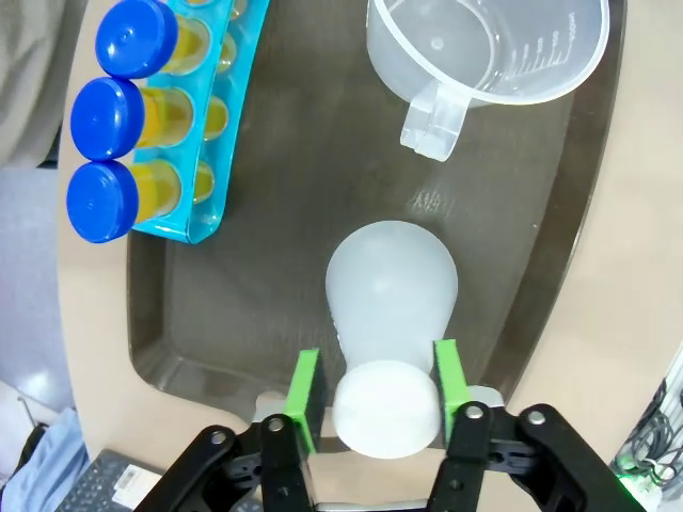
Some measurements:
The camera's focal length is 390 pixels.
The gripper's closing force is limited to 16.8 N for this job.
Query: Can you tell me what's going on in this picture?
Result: A gripper with green-edged fingers is at a whitish, round-ended container over a dark metal tray, with a clear measuring jug and a blue rack of capped tubes nearby.
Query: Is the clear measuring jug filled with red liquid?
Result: No, there is no red liquid in the jug.
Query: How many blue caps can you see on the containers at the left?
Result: Three blue caps.
Query: So which is further, the blue rack seen at x=219, y=128 or the spot seen at x=392, y=289?
Result: The blue rack is more distant.
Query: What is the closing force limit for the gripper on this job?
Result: The closing force limit is 16.8 N.
